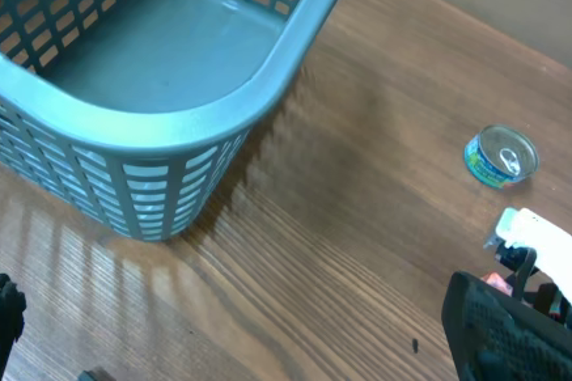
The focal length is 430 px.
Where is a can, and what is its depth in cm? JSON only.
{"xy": [500, 152], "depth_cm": 50.7}
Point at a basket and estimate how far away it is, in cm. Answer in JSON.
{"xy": [102, 29], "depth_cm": 51.9}
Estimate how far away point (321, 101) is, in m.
0.554
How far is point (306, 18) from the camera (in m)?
0.210
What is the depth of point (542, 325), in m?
0.068
